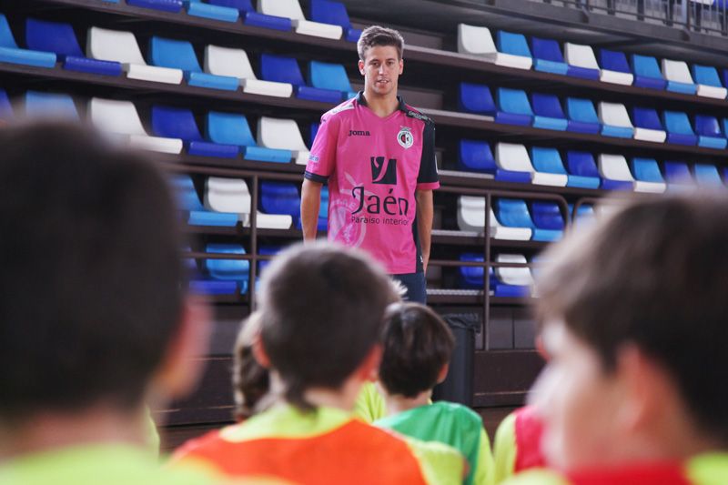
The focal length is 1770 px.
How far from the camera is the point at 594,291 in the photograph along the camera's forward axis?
108cm

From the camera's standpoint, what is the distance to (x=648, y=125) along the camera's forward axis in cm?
1247

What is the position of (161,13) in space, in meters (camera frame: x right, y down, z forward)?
(-1.00, -1.13, 8.73)

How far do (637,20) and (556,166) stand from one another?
175cm

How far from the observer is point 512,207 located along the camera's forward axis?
11205 mm

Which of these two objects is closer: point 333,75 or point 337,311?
point 337,311

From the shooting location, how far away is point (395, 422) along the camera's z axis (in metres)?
2.91

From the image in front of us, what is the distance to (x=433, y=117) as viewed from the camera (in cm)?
1042

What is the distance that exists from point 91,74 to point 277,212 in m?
1.47

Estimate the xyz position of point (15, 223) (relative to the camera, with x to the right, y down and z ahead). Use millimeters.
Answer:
(-171, -9, 869)

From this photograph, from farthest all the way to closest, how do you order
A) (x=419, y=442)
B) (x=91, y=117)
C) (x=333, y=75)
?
1. (x=333, y=75)
2. (x=91, y=117)
3. (x=419, y=442)

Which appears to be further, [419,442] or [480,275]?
[480,275]

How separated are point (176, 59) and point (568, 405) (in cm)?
807

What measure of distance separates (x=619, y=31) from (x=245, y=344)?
9.88 m

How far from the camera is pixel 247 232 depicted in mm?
9129

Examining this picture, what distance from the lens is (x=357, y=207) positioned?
592 cm

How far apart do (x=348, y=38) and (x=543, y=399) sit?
8878 mm

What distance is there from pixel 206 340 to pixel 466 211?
2698 mm

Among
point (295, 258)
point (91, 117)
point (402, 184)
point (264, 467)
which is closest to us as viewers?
point (264, 467)

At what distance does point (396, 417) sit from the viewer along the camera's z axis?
2.94m

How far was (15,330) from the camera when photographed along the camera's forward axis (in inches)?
34.6

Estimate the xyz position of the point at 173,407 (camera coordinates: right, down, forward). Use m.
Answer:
(-0.82, 0.70, 7.56)

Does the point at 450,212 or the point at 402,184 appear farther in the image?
the point at 450,212
